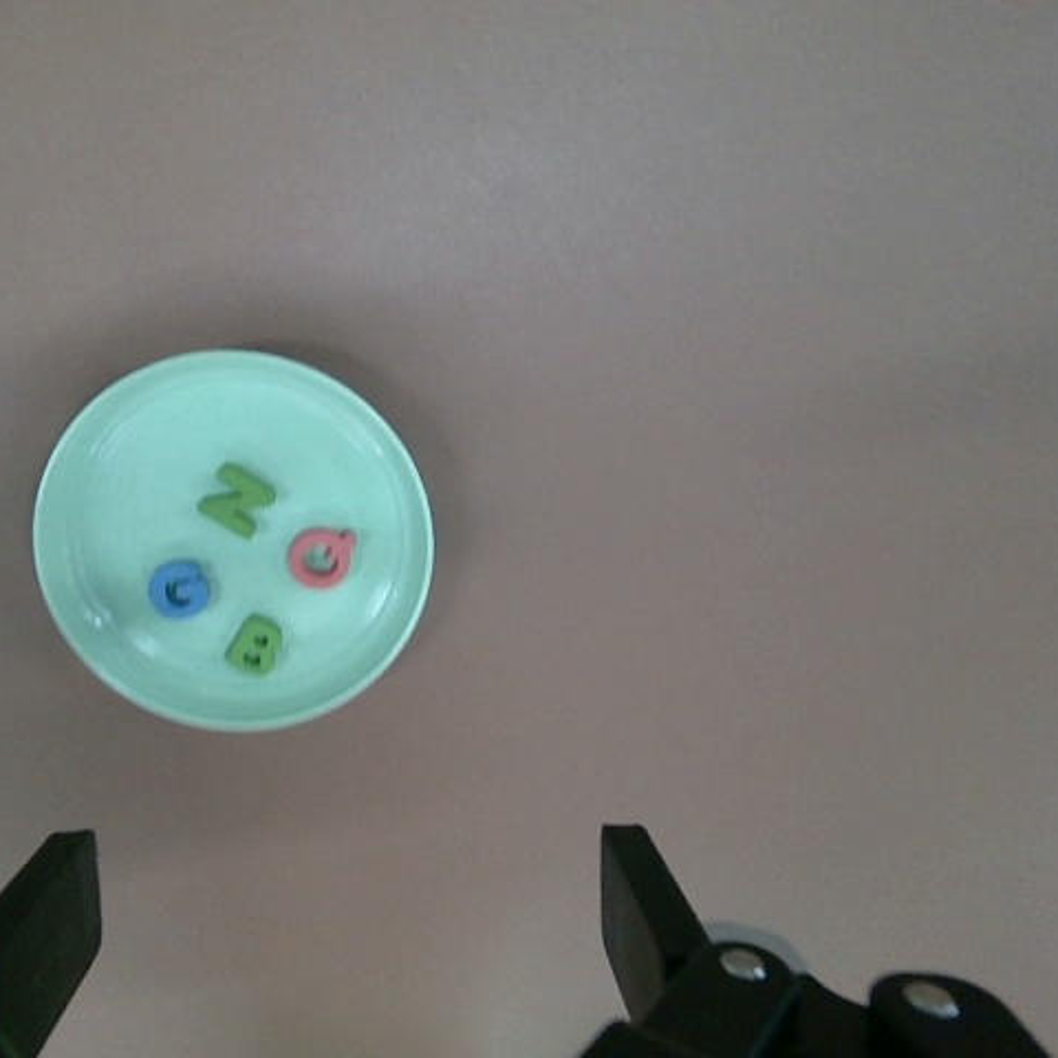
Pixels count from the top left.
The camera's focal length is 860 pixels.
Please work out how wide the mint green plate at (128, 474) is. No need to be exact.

20 cm

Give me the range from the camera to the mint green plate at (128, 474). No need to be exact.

43 cm

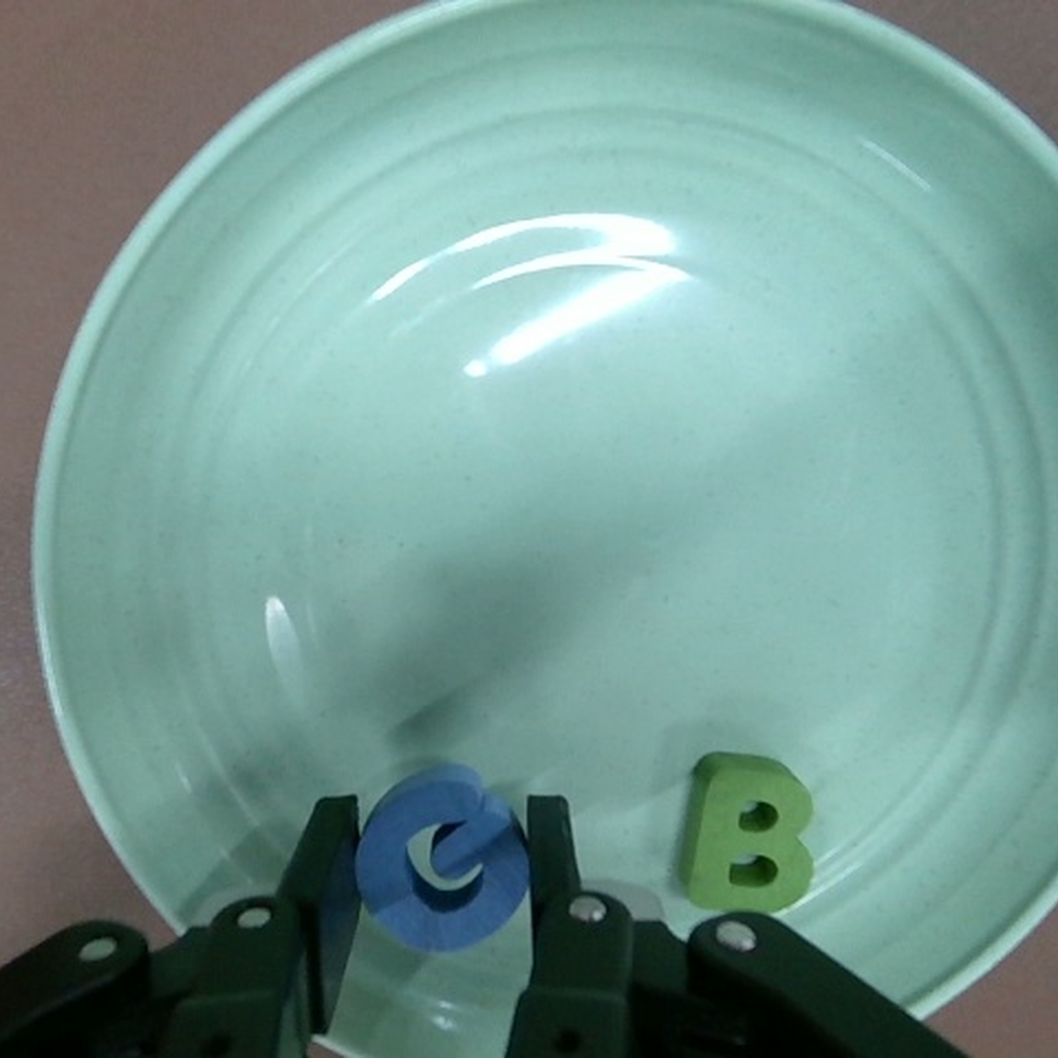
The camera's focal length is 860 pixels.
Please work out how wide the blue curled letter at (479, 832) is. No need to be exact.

3 cm

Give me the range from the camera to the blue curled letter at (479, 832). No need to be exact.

15 cm

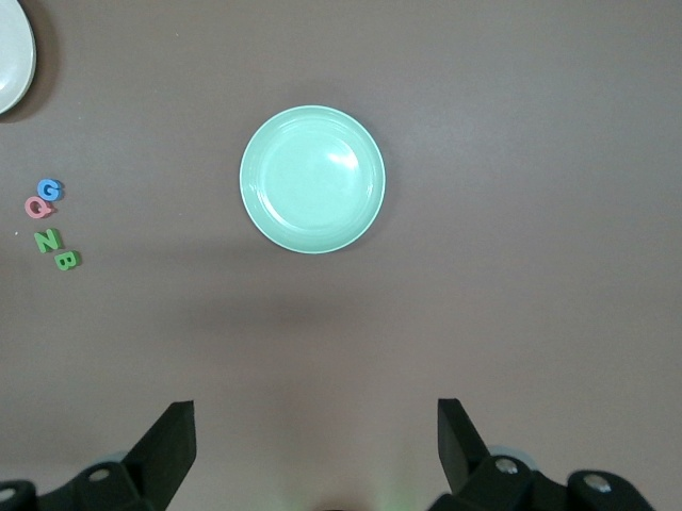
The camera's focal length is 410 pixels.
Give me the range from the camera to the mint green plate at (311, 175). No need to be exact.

58 cm

